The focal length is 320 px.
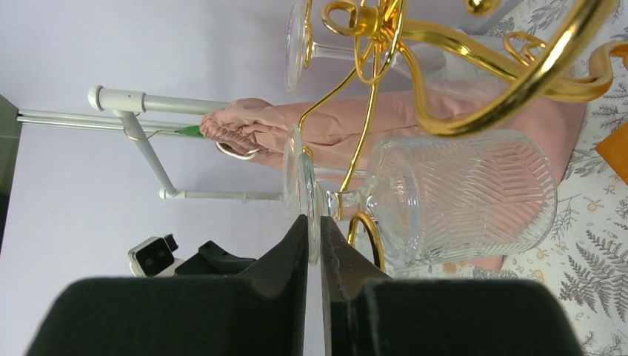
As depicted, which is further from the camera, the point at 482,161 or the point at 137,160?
the point at 137,160

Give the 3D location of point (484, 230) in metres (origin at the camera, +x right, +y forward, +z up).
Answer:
(0.078, 0.148, -0.023)

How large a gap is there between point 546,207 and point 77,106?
3.233 ft

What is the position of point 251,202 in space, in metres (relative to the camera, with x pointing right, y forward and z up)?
(-0.189, 0.924, -0.059)

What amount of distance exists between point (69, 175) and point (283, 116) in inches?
31.10

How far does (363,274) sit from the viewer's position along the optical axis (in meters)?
0.080

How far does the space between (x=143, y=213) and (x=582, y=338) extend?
2.976 feet

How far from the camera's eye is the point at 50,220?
790 millimetres

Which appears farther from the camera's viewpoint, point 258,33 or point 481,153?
point 258,33

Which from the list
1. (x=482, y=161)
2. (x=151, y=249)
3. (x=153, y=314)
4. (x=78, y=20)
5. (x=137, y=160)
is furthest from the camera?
(x=137, y=160)

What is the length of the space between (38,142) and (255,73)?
622 mm

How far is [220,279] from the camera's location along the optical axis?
0.034 metres

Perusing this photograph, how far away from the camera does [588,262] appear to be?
34.8 centimetres

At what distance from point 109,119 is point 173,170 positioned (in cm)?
21.1

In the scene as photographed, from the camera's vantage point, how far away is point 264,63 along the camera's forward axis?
2.096 feet

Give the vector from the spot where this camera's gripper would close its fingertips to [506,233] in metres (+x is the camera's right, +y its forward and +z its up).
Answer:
(0.090, 0.000, -0.006)

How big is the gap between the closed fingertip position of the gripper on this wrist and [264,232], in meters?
0.791

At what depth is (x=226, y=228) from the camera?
0.893 m

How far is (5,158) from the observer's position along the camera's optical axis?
5.064 ft

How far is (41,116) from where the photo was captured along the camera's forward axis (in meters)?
0.815

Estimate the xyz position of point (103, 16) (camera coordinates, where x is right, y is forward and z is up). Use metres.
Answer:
(-0.348, 0.515, 0.268)

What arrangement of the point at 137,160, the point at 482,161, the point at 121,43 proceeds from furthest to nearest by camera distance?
the point at 137,160, the point at 121,43, the point at 482,161

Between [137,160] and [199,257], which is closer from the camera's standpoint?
[199,257]

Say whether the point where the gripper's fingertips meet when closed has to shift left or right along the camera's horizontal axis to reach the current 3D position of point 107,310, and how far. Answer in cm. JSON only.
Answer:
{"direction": "left", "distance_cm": 2.0}

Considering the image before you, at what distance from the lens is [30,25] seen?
53.5 centimetres

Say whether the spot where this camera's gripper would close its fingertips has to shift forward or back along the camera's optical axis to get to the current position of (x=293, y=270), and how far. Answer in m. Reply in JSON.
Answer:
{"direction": "back", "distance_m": 0.067}

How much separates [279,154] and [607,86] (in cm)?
46.7
